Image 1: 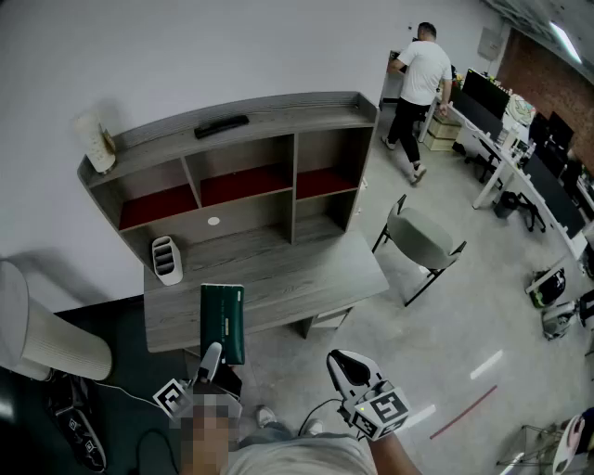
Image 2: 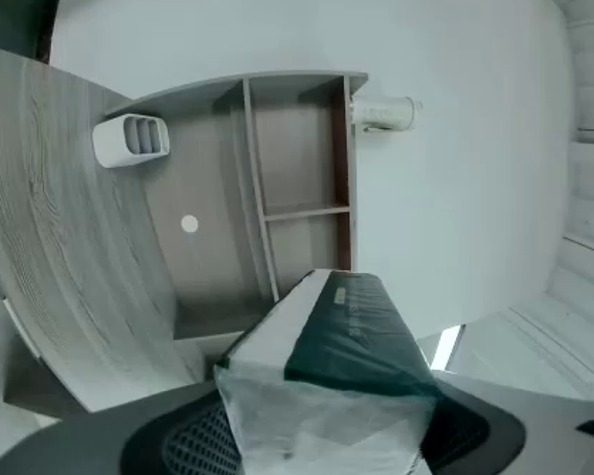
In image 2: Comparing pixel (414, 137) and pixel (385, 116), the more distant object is pixel (414, 137).
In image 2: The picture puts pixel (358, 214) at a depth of 64 centimeters.
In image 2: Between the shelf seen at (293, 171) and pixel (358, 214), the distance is 23 centimeters.
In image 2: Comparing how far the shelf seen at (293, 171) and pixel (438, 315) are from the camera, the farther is pixel (438, 315).
